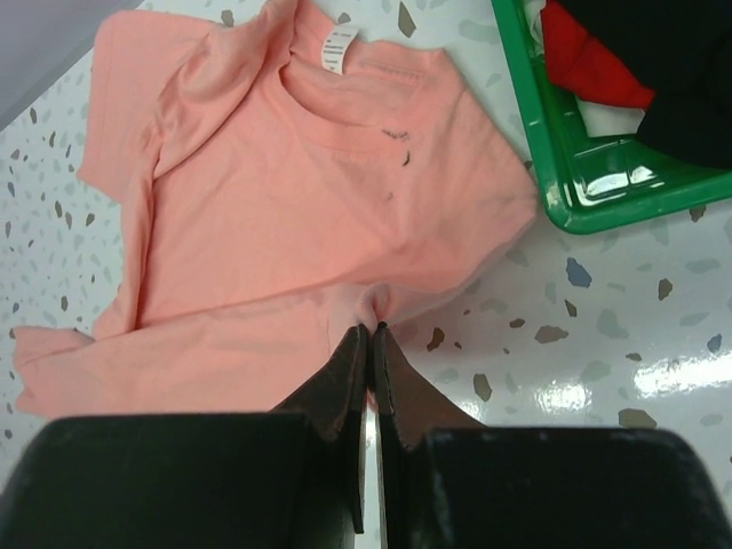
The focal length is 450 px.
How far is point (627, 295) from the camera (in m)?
0.278
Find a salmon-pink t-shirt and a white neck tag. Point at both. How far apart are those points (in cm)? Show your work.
Salmon-pink t-shirt: at (303, 200), depth: about 37.6 cm
White neck tag: at (336, 45), depth: about 34.9 cm
Gap across the image: about 12.1 cm
Depth gap = 37.6 - 34.9 = 2.7 cm
Distance = sqrt(gap across the image^2 + depth gap^2) = sqrt(12.1^2 + 2.7^2) = 12.4 cm
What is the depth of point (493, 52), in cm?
30.0
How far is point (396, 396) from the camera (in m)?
0.086
